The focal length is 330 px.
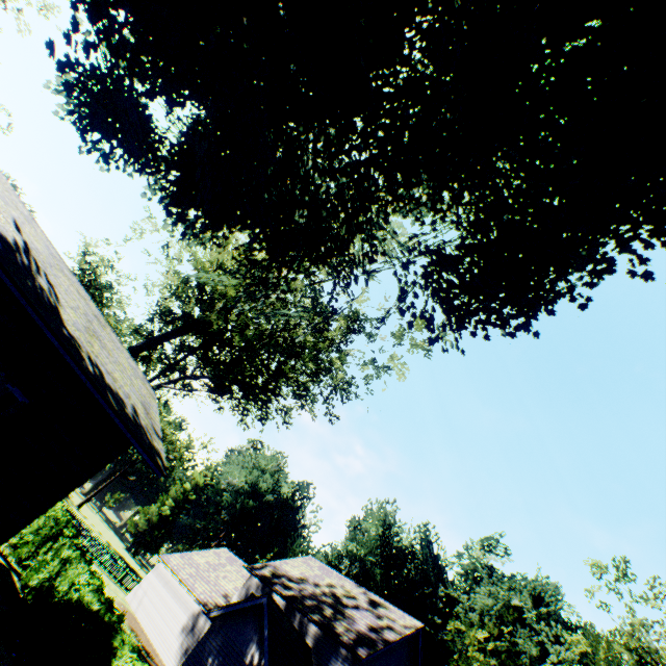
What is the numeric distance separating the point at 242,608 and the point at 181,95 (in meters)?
22.3

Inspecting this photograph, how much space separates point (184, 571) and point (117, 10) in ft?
116

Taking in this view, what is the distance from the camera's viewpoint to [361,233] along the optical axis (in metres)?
12.0

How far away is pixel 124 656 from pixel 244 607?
11304mm

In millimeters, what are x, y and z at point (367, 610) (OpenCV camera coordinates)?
(2408, 19155, 23000)

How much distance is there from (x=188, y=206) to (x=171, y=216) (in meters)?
1.20

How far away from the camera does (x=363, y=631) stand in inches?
804

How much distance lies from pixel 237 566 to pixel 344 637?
629 inches

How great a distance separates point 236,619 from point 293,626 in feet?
10.9

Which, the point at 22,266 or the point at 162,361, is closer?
the point at 22,266

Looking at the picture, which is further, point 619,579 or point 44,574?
point 619,579

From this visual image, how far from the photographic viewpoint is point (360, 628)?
67.9 ft

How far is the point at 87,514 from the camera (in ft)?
190

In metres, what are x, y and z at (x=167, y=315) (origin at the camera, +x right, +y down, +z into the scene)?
(-10.26, -1.06, 20.59)

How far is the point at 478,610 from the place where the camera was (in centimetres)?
4956

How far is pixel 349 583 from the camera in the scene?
26.5 metres

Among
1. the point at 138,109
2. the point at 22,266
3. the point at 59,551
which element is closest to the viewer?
the point at 22,266

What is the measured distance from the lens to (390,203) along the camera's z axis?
1183cm

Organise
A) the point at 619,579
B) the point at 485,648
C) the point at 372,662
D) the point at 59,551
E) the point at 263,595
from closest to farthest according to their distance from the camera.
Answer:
the point at 59,551 → the point at 263,595 → the point at 372,662 → the point at 619,579 → the point at 485,648

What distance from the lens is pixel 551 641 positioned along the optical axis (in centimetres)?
4597

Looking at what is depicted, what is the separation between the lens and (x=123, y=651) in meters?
8.30

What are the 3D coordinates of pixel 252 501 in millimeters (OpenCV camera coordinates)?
(-17559, 36590, 72500)

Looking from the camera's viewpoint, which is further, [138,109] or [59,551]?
[59,551]
